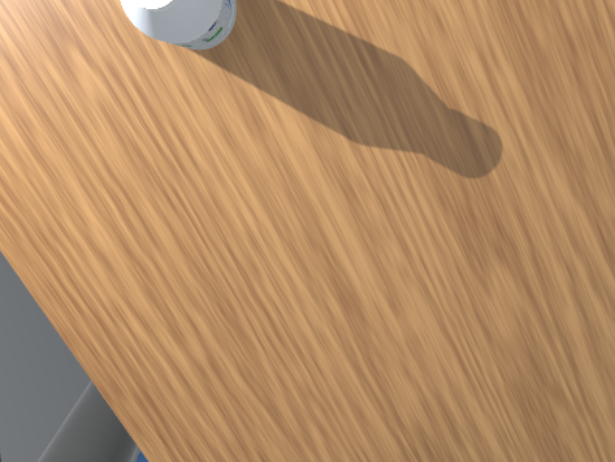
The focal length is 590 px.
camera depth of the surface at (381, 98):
0.437 meters
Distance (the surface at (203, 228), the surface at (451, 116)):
0.205 meters
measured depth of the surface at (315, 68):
0.431 meters
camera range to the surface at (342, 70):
0.432 meters
